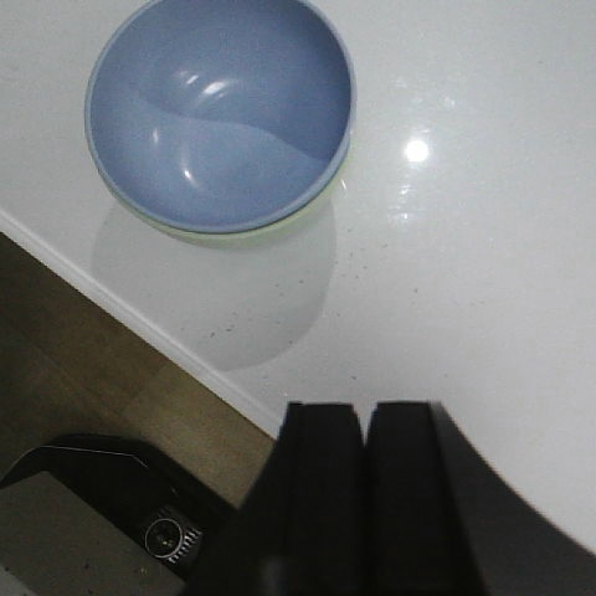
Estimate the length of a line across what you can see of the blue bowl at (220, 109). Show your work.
Real span ≈ 12.9 cm
Edges: (86, 117), (350, 117)
Apparent span = 350 - 86 = 264 px
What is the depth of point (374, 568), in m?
0.08
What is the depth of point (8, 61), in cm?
39.0
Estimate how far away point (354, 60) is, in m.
0.40
